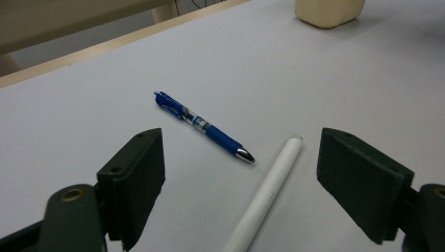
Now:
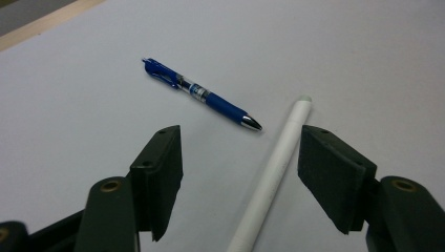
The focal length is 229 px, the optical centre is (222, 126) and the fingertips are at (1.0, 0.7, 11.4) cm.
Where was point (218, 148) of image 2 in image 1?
[212, 176]
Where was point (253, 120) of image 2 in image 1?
[247, 152]
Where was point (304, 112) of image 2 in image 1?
[296, 149]
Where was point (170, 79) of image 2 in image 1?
[177, 110]
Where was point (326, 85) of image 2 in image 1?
[318, 127]
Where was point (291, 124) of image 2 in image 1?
[282, 159]
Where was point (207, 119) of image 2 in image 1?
[205, 149]
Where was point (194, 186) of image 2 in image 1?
[185, 209]
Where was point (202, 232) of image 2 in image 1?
out of view
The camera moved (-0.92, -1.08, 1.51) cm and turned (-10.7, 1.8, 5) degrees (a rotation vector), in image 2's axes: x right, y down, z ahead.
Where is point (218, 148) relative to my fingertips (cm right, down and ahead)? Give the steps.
In image 1: (212, 176)
Lens distortion: small
With the camera's turn undone = (212, 176) rotated by (10.7, -1.8, -5) degrees = (208, 134)
Parallax in y = 134 - 148 = -14 px
Pixels from centre = 134 - 126 = 8 px
Depth = (focal length × move down - pixels from centre × move ahead) / parallax = (229 × (-1.08) - 8 × 1.51) / (-14) = (-247.32 - 12.08) / (-14) = -259.4 / (-14) = 18.5 cm
Right of the camera = (x - centre x) × depth / focal length = (218 - 222) × 18.5 / 229 = -0.3 cm
Down from the camera = (y - centre y) × depth / focal length = (148 - 126) × 18.5 / 229 = 1.8 cm
From the fingertips = (right, down, depth) - fingertips = (-0.3, 1.8, 18.5) - (1.0, 0.7, 11.4) = (-1.3, 1.1, 7.1) cm
Between the fingers? no
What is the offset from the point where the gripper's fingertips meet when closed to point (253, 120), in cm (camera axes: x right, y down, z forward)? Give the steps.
In image 1: (247, 152)
Lens distortion: small
With the camera's turn undone = (247, 152) rotated by (10.7, -1.8, -5) degrees = (240, 107)
Parallax in x = 240 - 253 = -13 px
Pixels from centre = 240 - 222 = 18 px
Depth = (focal length × move right - pixels from centre × move ahead) / parallax = (229 × (-0.92) - 18 × 1.51) / (-13) = (-210.68 - 27.18) / (-13) = -237.86 / (-13) = 18.3 cm
Right of the camera = (x - centre x) × depth / focal length = (253 - 222) × 18.3 / 229 = 2.5 cm
Down from the camera = (y - centre y) × depth / focal length = (120 - 126) × 18.3 / 229 = -0.5 cm
From the fingertips = (right, down, depth) - fingertips = (2.5, -0.5, 18.3) - (1.0, 0.7, 11.4) = (1.5, -1.2, 6.9) cm
Between the fingers? no
